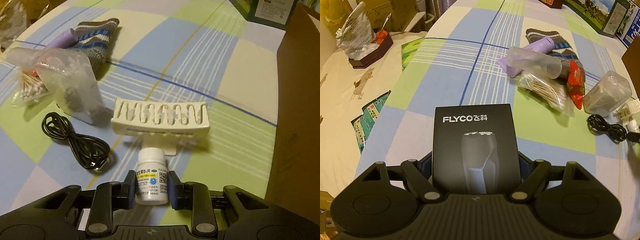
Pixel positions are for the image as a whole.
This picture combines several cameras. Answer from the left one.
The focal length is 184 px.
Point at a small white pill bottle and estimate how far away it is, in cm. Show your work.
Pixel: (152, 174)
Edges: (136, 175), (167, 175)
Apparent span = 167 − 136 = 31 px
True span ≈ 2.2 cm
Distance = focal length × true span ÷ apparent span = 184 × 2.2 ÷ 31 = 13.1 cm
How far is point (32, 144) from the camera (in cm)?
19.1
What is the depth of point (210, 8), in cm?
34.4
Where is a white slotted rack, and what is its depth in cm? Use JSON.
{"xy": [161, 118], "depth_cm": 15.5}
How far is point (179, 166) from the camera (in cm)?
17.6
